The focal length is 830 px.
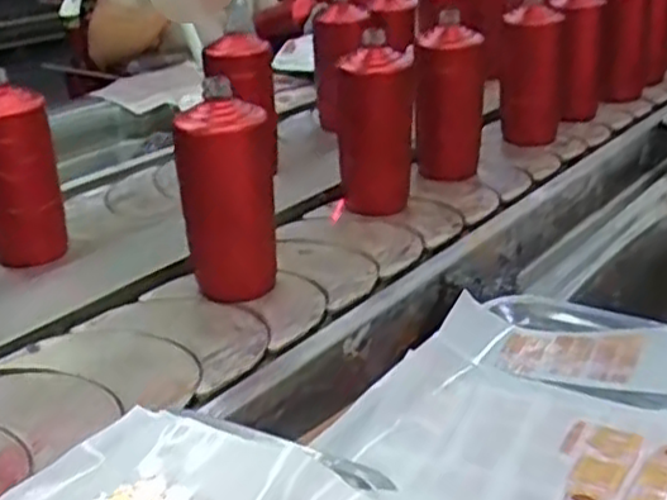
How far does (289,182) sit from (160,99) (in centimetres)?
46.7

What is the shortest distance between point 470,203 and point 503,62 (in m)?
0.25

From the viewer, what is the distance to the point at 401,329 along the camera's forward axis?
0.73 m

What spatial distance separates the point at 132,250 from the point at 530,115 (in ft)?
2.01

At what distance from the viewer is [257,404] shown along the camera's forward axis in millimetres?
645

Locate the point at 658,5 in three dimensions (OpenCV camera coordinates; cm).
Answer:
(45.1, -33.9, 114.9)

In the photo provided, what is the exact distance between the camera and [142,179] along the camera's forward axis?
1.03 m

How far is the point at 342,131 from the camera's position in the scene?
902 millimetres

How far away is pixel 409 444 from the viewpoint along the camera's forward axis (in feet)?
1.92

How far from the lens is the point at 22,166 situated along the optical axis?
2.645ft

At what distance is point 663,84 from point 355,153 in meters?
0.62

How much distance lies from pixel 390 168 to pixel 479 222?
0.365ft

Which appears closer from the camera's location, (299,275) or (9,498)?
(9,498)

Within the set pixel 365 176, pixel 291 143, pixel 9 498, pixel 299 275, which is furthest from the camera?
pixel 291 143

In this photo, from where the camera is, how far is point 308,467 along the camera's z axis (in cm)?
47.5

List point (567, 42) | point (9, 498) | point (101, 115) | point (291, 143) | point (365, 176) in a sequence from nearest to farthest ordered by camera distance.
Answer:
point (9, 498)
point (365, 176)
point (567, 42)
point (291, 143)
point (101, 115)

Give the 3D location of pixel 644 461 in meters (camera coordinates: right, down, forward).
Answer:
(0.204, 0.139, 0.544)

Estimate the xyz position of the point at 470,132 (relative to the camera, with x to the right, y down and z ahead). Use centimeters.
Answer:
(16.2, -14.0, 98.6)

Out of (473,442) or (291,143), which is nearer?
(473,442)

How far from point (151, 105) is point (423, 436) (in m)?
1.06

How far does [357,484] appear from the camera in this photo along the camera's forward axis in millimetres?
462

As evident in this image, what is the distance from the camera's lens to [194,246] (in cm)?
76.0

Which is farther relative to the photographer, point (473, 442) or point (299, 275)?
point (299, 275)
